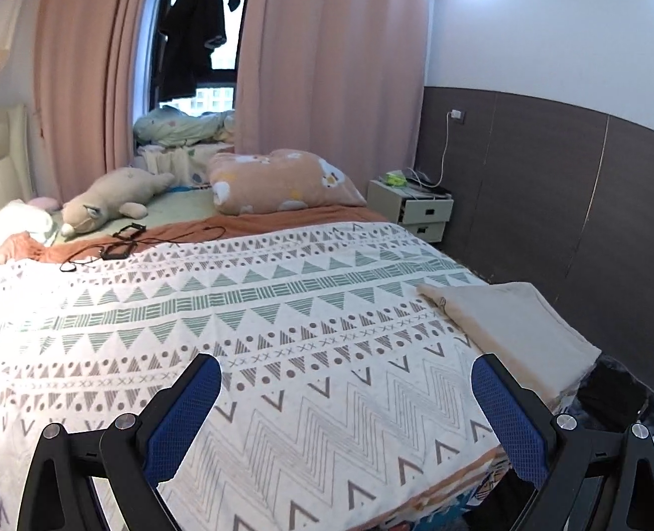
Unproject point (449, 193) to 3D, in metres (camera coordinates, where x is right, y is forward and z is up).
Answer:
(0.799, 1.857, 0.478)

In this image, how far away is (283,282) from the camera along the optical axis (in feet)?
2.562

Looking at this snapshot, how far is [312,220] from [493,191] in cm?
113.2

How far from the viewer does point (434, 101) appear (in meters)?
1.836

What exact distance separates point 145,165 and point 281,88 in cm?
88.5

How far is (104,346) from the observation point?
0.501 meters

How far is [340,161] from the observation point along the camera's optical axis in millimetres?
1843

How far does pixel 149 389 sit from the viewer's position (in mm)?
429

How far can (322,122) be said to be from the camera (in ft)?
5.628

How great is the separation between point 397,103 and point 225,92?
146.8cm

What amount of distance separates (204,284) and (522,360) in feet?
2.450

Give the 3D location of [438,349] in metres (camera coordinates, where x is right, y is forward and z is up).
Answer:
(0.218, 0.563, -0.167)

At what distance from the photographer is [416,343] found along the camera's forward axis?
1.898 ft

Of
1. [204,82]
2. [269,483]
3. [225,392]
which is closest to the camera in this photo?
[269,483]

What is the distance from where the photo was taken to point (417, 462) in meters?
0.353

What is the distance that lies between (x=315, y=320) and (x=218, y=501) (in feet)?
1.379

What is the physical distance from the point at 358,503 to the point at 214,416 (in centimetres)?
24.6

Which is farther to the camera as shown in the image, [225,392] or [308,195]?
[308,195]

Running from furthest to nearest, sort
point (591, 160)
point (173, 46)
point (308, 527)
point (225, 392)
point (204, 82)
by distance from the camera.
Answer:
point (204, 82) → point (173, 46) → point (591, 160) → point (225, 392) → point (308, 527)

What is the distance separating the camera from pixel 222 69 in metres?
2.122

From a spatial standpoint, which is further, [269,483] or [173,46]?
[173,46]

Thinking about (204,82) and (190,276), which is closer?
(190,276)

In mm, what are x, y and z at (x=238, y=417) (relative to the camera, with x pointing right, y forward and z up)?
(-136, 410, -229)
